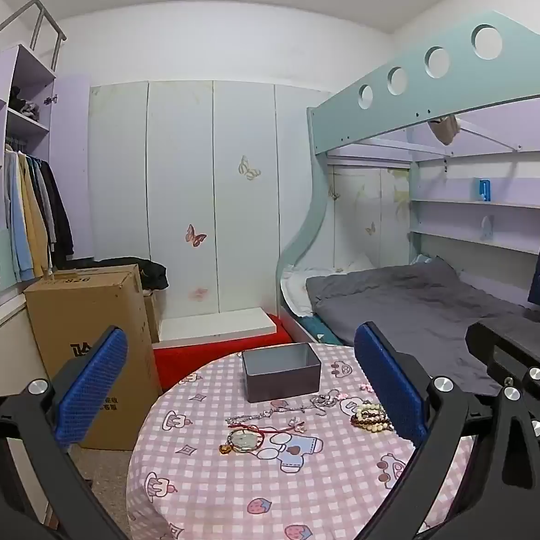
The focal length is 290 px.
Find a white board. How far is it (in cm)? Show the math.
Location: (245, 164)
Opposite edges: (214, 198), (278, 197)
Size in pixels = sqrt((278 - 214)**2 + (198 - 197)**2) = 64 px
Real size ~ 39.0 cm
Depth = focal length * real size / size in pixels = 290 * 39.0 / 64 = 176.7 cm
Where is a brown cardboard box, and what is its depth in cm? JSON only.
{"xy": [72, 308], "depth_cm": 87.9}
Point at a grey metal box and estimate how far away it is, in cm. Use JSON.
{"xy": [279, 372], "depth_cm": 47.2}
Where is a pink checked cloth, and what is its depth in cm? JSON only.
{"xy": [335, 478], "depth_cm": 27.7}
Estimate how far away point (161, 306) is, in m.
1.671
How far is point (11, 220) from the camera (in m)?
0.906
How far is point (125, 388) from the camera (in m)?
0.962
